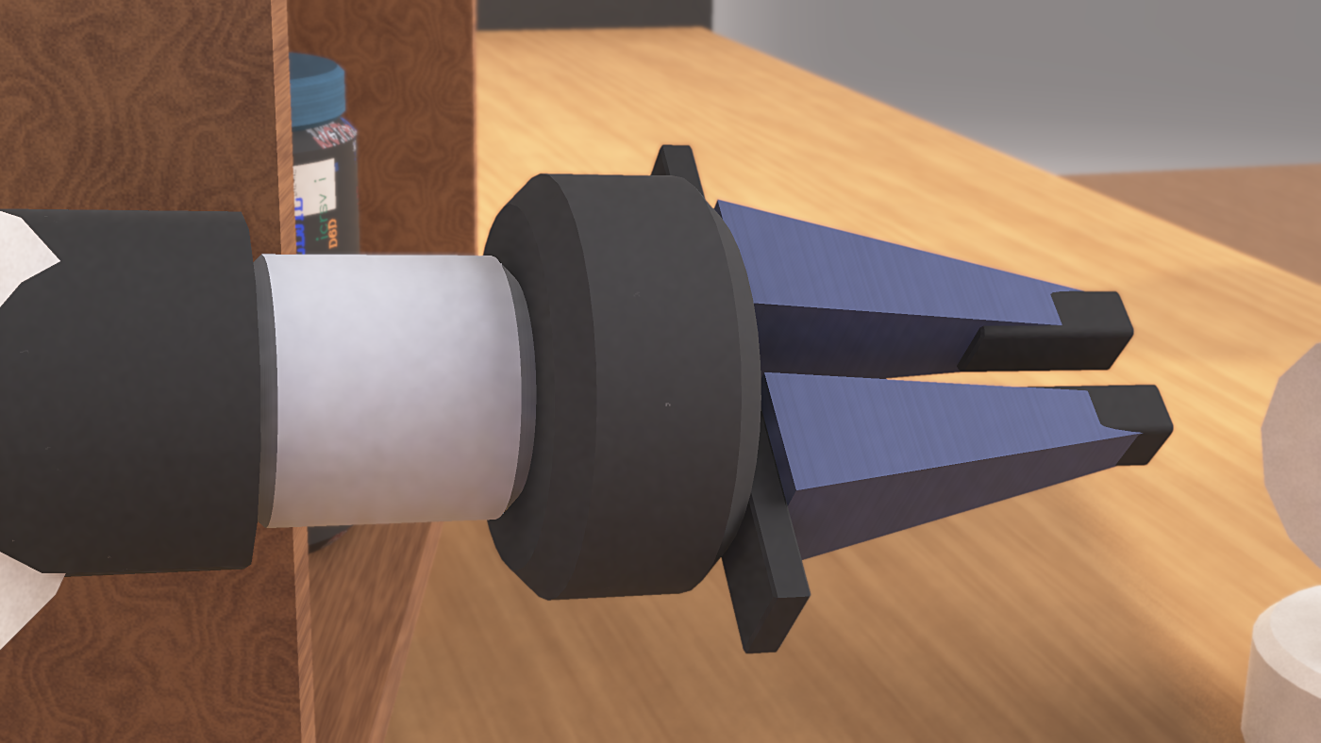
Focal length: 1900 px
**I want to know how far pixel [627, 440] is from the camera.**
10.7in

**Is pixel [1113, 406] less than 8in out from the lens? Yes or no?**
no

**Where along the depth axis is pixel [48, 693], counting from the camera?**
14.6in

**depth of pixel [1128, 464]**
12.9in

**What distance separates pixel [847, 247] from the camera?**
12.7in

